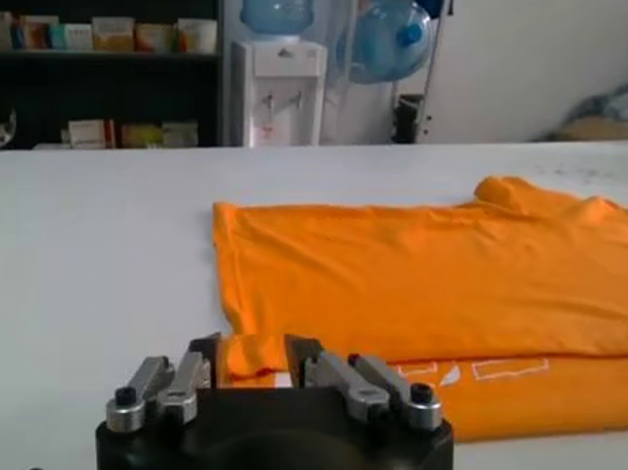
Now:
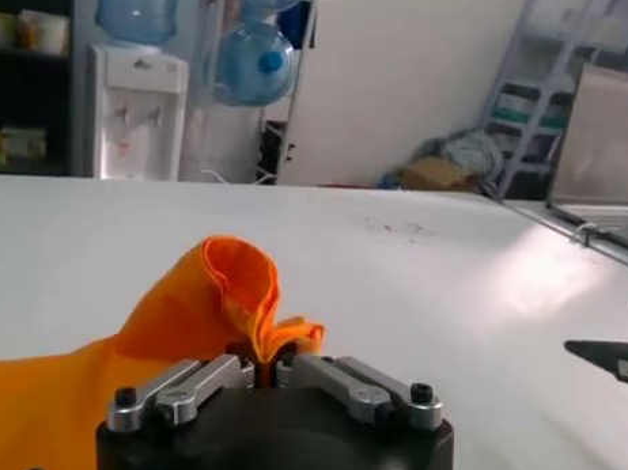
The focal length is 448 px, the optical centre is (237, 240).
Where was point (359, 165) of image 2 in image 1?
[502, 132]
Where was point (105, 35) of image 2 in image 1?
[249, 31]
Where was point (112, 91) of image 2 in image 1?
[258, 81]
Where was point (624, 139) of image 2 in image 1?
out of view
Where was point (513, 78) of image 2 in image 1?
out of view
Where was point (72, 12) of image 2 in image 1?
[220, 15]
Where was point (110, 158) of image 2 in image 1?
[257, 141]
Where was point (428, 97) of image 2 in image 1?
[586, 50]
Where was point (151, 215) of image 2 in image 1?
[341, 169]
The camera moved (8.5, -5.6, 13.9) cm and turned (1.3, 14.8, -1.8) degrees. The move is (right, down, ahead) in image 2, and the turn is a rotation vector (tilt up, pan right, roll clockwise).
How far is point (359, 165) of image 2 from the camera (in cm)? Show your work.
In image 1: (502, 132)
Lens distortion: small
Without the rotation = (502, 132) rotated by (-1.3, -14.8, 1.8) degrees = (366, 159)
Disparity in x = 366 − 359 = 7 px, too small to triangulate
Depth ≈ 236.0 cm
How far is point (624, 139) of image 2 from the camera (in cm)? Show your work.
In image 1: out of view, so can't triangulate
Depth ≈ 82.6 cm
